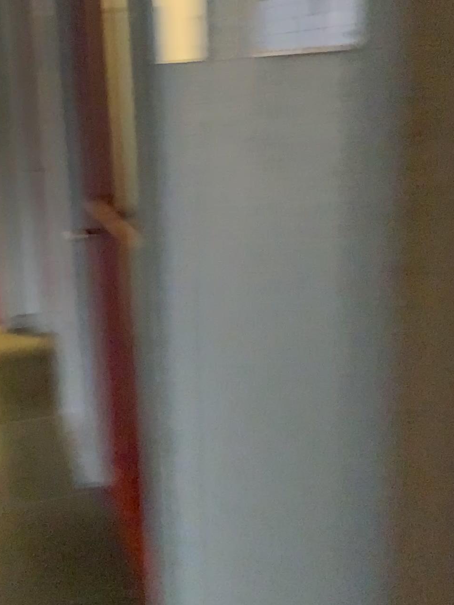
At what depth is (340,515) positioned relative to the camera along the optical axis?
26.9 inches

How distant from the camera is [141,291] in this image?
125 cm

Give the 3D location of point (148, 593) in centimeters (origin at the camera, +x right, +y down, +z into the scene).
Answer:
(-15, 56, 151)

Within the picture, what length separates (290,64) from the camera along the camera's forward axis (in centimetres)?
69

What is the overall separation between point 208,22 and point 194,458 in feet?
1.97

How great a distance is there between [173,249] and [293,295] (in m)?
0.35

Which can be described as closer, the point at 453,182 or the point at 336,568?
the point at 453,182

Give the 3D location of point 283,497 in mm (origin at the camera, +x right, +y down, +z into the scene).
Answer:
(58, 202, 812)

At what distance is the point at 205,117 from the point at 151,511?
30.5 inches

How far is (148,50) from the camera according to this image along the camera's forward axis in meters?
1.05

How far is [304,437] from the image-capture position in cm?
75

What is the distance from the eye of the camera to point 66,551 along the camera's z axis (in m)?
2.45

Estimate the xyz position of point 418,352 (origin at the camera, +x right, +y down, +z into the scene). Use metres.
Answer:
(0.16, 0.04, 0.66)

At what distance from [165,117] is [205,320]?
0.93 feet

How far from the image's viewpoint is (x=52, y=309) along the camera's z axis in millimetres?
2687

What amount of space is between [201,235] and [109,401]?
2.34 feet

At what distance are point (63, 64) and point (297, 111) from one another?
1.39 m

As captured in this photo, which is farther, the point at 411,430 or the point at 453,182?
the point at 411,430

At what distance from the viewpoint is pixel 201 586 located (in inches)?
45.3

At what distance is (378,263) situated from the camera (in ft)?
2.24
